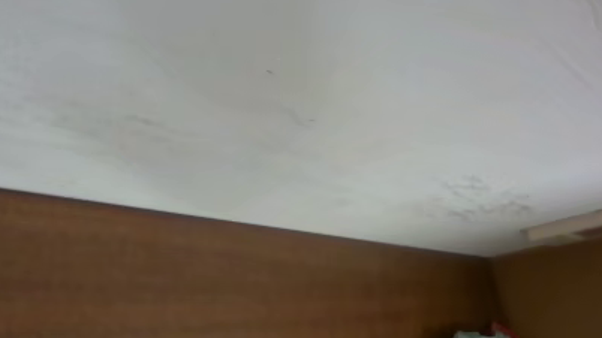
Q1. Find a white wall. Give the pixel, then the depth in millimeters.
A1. (204, 71), 261 mm

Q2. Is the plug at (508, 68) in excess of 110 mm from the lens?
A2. I can't find the plug in this picture.

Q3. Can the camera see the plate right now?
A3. no

